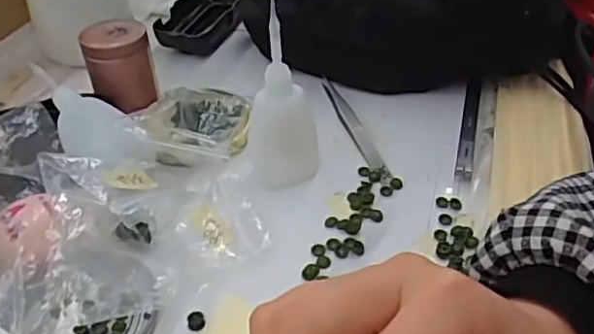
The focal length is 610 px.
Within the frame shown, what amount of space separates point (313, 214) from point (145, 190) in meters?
0.10

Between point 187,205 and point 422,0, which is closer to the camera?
point 187,205

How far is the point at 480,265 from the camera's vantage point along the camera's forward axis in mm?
271

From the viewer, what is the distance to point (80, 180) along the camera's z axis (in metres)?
0.33

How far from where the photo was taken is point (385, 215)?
37.2 centimetres

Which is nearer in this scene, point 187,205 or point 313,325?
point 313,325

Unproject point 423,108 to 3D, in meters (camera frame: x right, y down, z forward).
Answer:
(0.096, -0.045, 0.458)

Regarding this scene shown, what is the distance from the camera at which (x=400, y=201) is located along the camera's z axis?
0.38 m

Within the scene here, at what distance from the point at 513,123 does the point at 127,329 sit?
0.29 metres

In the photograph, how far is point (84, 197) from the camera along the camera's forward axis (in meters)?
0.33

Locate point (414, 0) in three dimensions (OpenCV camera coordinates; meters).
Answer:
(0.085, -0.121, 0.433)

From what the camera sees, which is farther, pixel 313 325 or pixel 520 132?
pixel 520 132

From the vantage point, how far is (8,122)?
0.40 m

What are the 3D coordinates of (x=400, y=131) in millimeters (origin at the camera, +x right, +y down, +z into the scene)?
(75, -26, 438)

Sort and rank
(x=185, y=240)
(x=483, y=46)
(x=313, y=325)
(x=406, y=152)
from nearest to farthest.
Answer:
(x=313, y=325)
(x=185, y=240)
(x=406, y=152)
(x=483, y=46)

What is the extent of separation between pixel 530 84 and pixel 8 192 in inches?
14.47

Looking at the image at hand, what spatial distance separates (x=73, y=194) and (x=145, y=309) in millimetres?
70

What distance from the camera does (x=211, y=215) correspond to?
0.38m

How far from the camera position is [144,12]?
593 millimetres

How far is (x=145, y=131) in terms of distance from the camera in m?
0.39

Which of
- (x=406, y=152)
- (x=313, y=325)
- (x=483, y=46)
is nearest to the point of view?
(x=313, y=325)

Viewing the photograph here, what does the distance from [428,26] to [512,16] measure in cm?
6.5

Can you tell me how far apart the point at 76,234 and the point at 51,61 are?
261 mm
